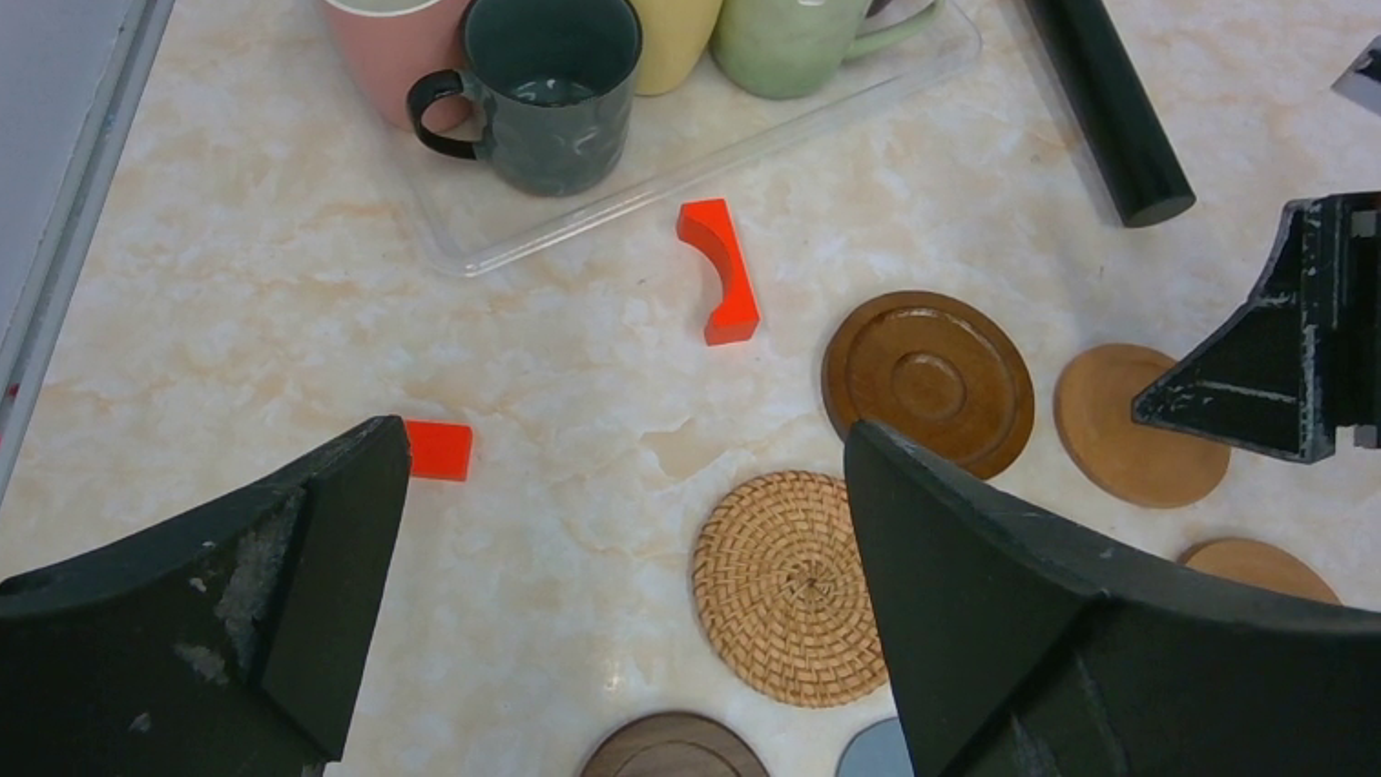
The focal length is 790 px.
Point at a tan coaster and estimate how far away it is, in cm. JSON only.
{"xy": [781, 599], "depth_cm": 36.6}
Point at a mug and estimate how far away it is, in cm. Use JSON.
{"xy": [551, 24], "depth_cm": 43.0}
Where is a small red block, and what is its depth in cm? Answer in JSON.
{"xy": [438, 440], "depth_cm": 38.0}
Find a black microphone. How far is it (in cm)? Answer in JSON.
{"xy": [1104, 106], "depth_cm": 46.8}
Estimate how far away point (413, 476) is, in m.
0.39
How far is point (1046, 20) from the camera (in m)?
0.51
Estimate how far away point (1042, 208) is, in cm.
47.0
